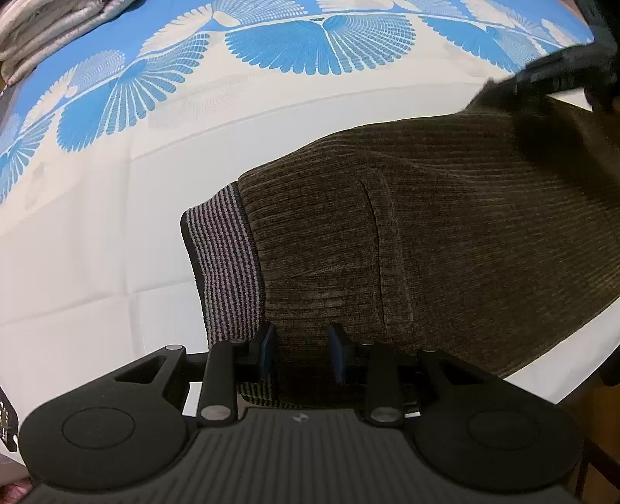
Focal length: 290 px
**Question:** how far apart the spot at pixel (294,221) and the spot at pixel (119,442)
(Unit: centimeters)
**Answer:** 13.5 cm

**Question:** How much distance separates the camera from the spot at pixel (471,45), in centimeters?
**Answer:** 29.6 cm

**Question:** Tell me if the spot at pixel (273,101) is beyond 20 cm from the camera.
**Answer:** yes

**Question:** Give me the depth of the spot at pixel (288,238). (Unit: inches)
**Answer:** 6.2 in

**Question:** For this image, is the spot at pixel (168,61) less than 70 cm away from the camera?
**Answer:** yes

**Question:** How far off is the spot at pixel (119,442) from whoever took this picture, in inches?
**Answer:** 1.7 in

